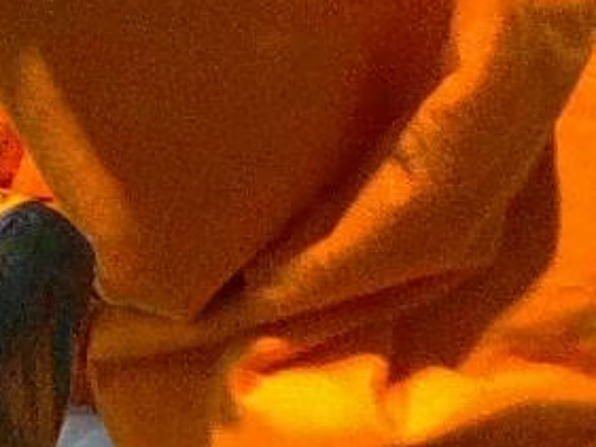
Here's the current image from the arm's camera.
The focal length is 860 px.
1. Please tell me the depth of point (465, 365) as seen from the camera. No need to be exact.
About 21 centimetres
2. Please tell me the depth of point (367, 206) as seen from the camera. No need to be exact.
About 17 centimetres
3. Please tell me the depth of point (359, 51) as seen from the camera. No need to be exact.
About 15 centimetres
4. Please tell me the depth of point (247, 308) as seen from the camera. No need to be exact.
About 20 centimetres
5. Please tell me the depth of point (414, 39) as seen from the camera. No need to be exact.
About 15 centimetres
6. Please tell me the depth of point (355, 227) as seen from the camera. No need to be exact.
About 17 centimetres
7. Tell me the distance between the camera and point (480, 126). No need to be exact.
About 16 centimetres
8. dist point (480, 126) to point (414, 39)? No need to be exact.
About 2 centimetres
